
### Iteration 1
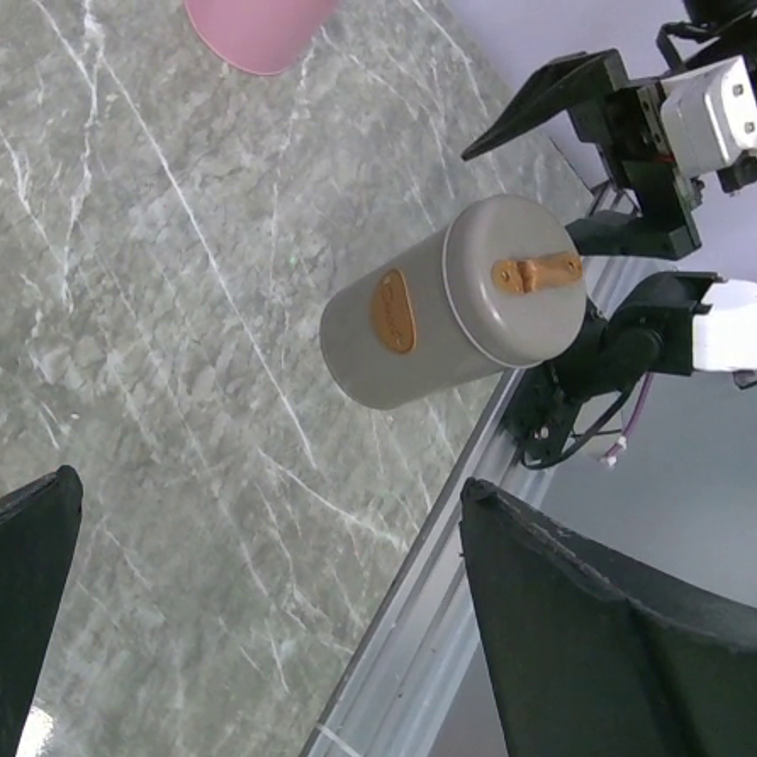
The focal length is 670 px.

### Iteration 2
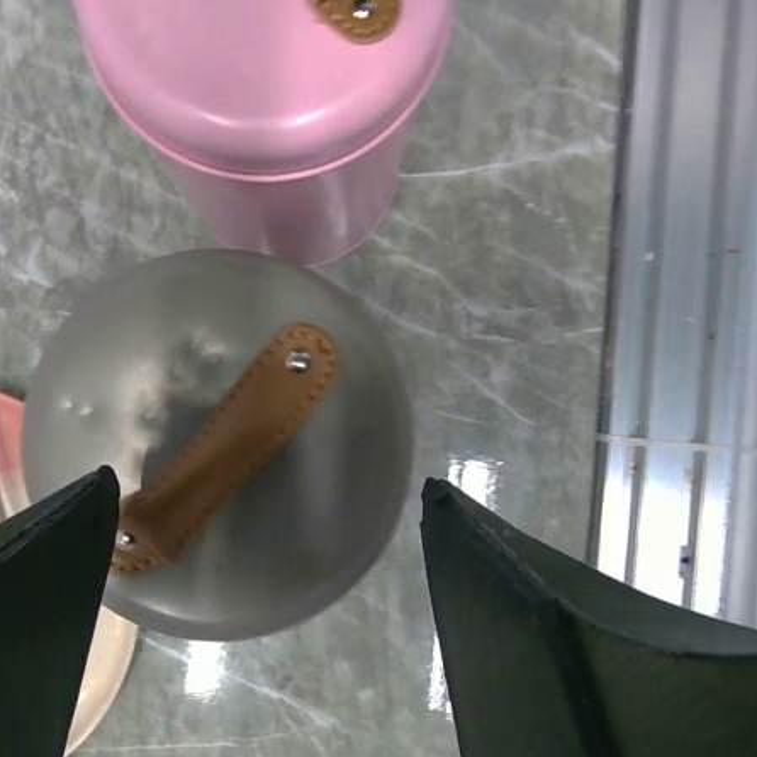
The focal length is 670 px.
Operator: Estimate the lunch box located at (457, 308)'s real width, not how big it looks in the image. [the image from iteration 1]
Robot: Probably around 3.8in.
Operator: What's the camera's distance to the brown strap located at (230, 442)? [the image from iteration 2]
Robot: It's about 6.5in away.
